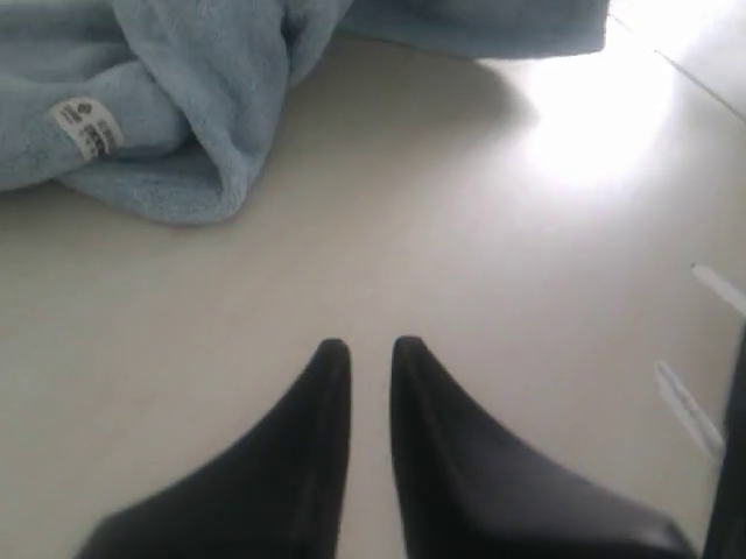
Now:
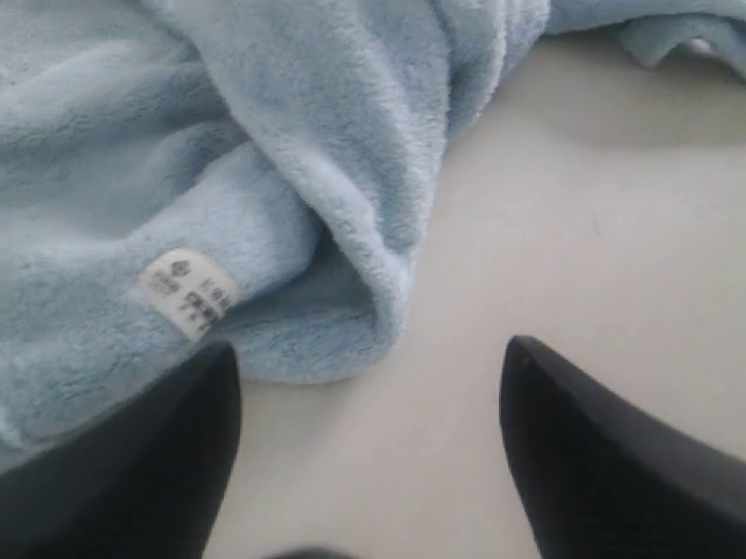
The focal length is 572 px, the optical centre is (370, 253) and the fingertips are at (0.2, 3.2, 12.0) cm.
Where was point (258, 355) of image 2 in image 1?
[129, 188]
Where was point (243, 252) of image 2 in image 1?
[130, 114]
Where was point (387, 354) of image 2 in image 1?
[226, 214]
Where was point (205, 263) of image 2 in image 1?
[103, 110]
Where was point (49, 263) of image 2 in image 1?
out of view
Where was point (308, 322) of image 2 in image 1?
[172, 178]
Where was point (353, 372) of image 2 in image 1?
[199, 220]
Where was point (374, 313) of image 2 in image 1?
[220, 183]
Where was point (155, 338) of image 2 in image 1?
[58, 146]
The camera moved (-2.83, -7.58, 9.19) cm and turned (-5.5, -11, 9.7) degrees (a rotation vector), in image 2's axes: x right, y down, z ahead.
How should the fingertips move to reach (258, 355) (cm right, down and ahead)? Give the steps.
In image 1: (129, 188)
Lens distortion: small
With the camera's turn undone = (129, 188) rotated by (5.5, 11, -9.7) degrees = (236, 168)
Shift in y = 168 - 355 = -187 px
Pixels from centre = 168 - 253 = -85 px
Depth = (focal length * move down - pixels from centre * move ahead) / shift = (572 * (-7.58) - (-85) * 9.19) / (-187) = (-4335.76 - (-781.15)) / (-187) = -3554.61 / (-187) = 19.0 cm
Right of the camera = (x - centre x) * depth / focal length = (258 - 370) * 19.0 / 572 = -3.7 cm
Down from the camera = (y - centre y) * depth / focal length = (355 - 253) * 19.0 / 572 = 3.4 cm
Offset = (right, down, depth) - fingertips = (-3.7, 3.4, 19.0) - (0.2, 3.2, 12.0) = (-3.9, 0.2, 7.0) cm
Would closing now pinch that exact spot? no
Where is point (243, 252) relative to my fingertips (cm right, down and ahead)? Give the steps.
In image 1: (130, 114)
Lens distortion: small
With the camera's turn undone = (130, 114) rotated by (5.5, 11, -9.7) degrees = (223, 97)
Shift in y = 97 - 252 = -155 px
Pixels from centre = 97 - 253 = -156 px
Depth = (focal length * move down - pixels from centre * move ahead) / shift = (572 * (-7.58) - (-156) * 9.19) / (-155) = (-4335.76 - (-1433.64)) / (-155) = -2902.12 / (-155) = 18.7 cm
Right of the camera = (x - centre x) * depth / focal length = (243 - 370) * 18.7 / 572 = -4.2 cm
Down from the camera = (y - centre y) * depth / focal length = (252 - 253) * 18.7 / 572 = 0.0 cm
Offset = (right, down, depth) - fingertips = (-4.2, 0.0, 18.7) - (0.2, 3.2, 12.0) = (-4.4, -3.2, 6.7) cm
Would closing now pinch that exact spot? no
